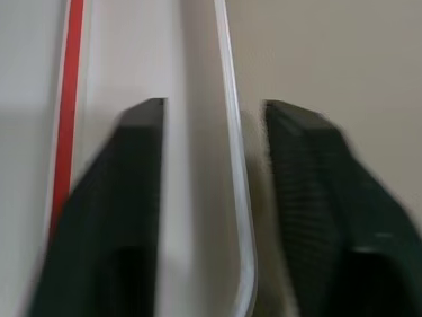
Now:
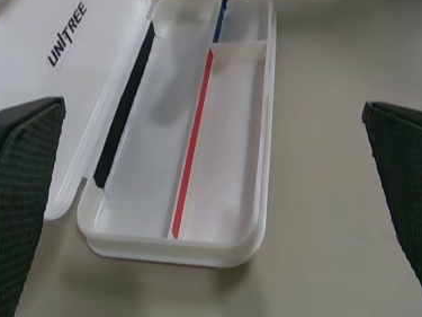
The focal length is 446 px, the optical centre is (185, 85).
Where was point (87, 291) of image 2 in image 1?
out of view
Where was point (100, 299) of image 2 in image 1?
out of view
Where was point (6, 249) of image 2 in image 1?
on the gripper
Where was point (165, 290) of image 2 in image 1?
out of view
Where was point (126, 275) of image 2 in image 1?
out of view
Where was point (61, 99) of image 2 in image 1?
on the gripper
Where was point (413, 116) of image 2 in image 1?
on the gripper
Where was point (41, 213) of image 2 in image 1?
on the gripper
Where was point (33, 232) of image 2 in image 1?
on the gripper
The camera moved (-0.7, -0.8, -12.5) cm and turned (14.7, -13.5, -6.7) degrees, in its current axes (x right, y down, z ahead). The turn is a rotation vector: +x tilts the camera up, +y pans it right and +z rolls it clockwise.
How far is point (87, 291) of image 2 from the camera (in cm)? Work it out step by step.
In image 1: out of view, so can't triangulate
Estimated depth ≈ 21.0 cm
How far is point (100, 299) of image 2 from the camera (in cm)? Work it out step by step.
In image 1: out of view, so can't triangulate
Estimated depth ≈ 20.7 cm
